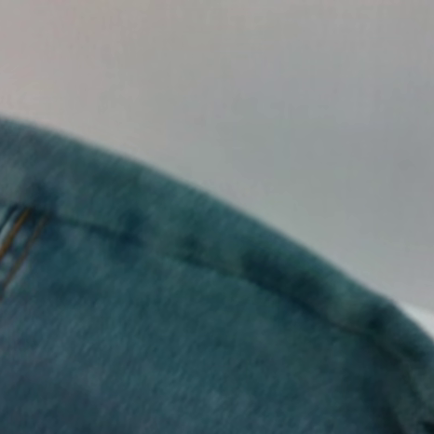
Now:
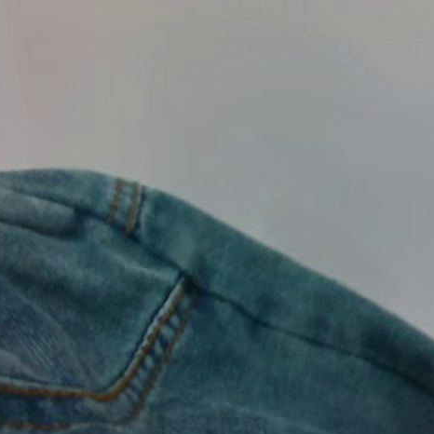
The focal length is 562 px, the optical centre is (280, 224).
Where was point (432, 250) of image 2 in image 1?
[326, 157]
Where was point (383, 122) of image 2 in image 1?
[268, 20]
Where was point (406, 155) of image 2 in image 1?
[293, 55]
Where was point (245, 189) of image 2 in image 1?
[142, 104]
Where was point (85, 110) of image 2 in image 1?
out of view
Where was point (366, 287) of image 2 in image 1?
[269, 201]
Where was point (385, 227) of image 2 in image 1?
[280, 136]
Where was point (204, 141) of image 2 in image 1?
[94, 52]
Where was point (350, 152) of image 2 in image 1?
[240, 55]
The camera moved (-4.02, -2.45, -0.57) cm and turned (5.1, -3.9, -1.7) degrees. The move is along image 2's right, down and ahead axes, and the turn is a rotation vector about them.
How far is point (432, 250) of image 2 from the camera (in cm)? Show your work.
Match in image 1: (326, 157)
Lens distortion: small
With the camera's turn undone = (326, 157) rotated by (-5.1, 3.9, 1.7) degrees = (366, 209)
Disparity in x = 366 - 432 = -66 px
Pixels from centre = 366 - 280 = 86 px
Depth = (focal length × move right - pixels from centre × move ahead) / disparity = (562 × (-4.02) - 86 × (-0.57)) / (-66) = (-2259.24 - (-49.02)) / (-66) = -2210.22 / (-66) = 33.5 cm
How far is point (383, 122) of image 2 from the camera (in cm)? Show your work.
Match in image 1: (268, 20)
Lens distortion: small
With the camera's turn undone = (268, 20) rotated by (-5.1, 3.9, 1.7) degrees = (311, 75)
Disparity in x = 311 - 383 = -72 px
Pixels from centre = 311 - 280 = 31 px
Depth = (focal length × move right - pixels from centre × move ahead) / disparity = (562 × (-4.02) - 31 × (-0.57)) / (-72) = (-2259.24 - (-17.67)) / (-72) = -2241.57 / (-72) = 31.1 cm
